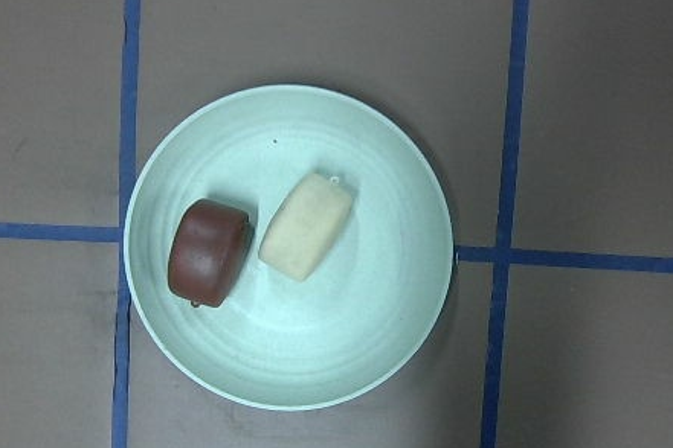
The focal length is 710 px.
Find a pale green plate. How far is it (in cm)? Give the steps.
Location: (289, 345)
Endpoints: (124, 247), (452, 247)
Apparent span = 452 - 124 = 328 px
True span ≈ 20.1 cm
Depth = focal length × true span / apparent span = 710 × 20.1 / 328 = 43.5 cm
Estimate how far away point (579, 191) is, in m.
0.452
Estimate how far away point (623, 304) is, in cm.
45.8
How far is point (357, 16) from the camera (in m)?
0.444
